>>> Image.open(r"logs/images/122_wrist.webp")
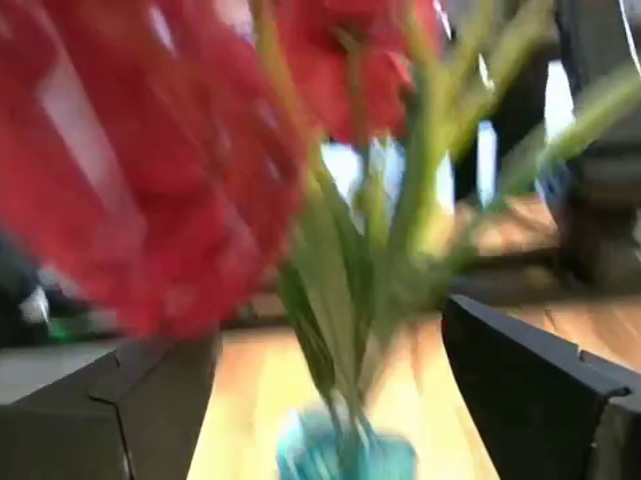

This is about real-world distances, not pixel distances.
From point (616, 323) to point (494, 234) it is 15 centimeters.
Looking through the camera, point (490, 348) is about 9 centimeters away.
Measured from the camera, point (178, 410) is 8 centimeters away.
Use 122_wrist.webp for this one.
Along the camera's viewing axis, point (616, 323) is 37 centimeters out.
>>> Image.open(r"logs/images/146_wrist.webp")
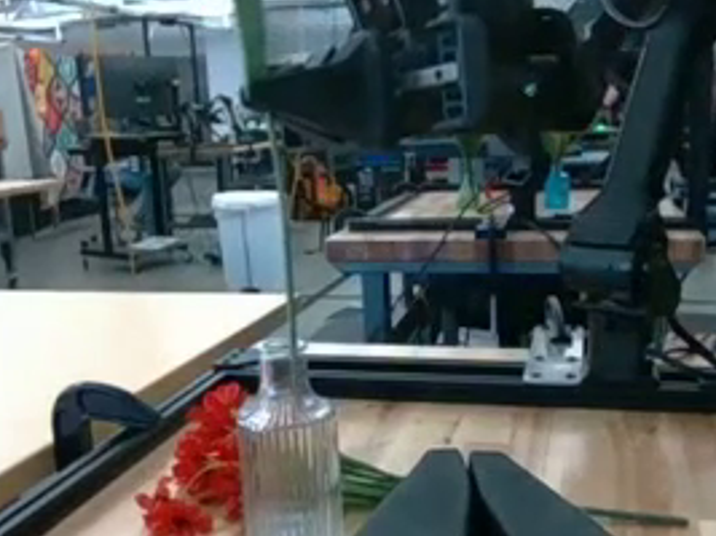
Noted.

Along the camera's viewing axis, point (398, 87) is 50 centimeters out.
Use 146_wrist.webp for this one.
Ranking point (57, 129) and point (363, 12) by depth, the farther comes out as point (57, 129).
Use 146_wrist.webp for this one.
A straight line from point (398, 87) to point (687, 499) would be 32 centimeters long.
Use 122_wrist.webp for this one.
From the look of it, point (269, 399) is 37 centimeters from the camera.
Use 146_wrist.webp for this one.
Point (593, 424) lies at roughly 69 centimeters from the camera.
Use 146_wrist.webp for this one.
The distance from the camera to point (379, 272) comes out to 189 centimeters.
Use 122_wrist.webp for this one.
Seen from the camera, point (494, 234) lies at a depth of 49 centimeters.
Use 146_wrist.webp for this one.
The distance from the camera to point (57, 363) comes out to 97 centimeters.
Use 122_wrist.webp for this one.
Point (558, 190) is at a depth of 35 centimeters.
